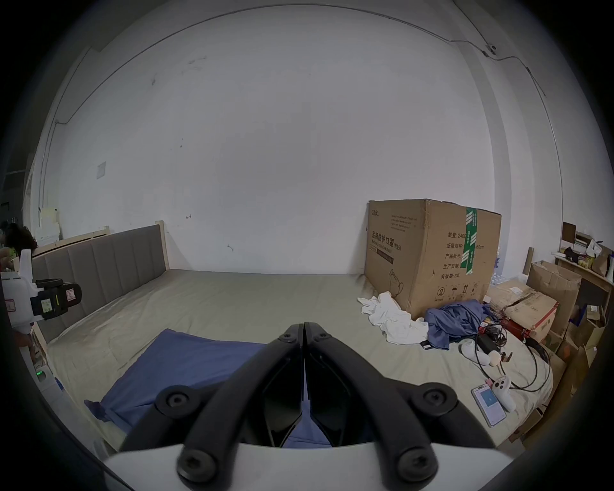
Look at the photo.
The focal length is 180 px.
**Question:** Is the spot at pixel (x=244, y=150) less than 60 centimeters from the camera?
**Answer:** Nope

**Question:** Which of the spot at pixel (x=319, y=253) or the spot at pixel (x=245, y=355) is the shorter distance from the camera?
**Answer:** Pretty sure it's the spot at pixel (x=245, y=355).

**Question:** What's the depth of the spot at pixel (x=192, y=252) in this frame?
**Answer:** 116.7 centimeters or so.

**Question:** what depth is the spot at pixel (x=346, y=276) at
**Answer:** Maybe 113.9 centimeters.

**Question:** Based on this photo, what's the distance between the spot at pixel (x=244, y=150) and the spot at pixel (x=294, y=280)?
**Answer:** About 88.8 centimeters.

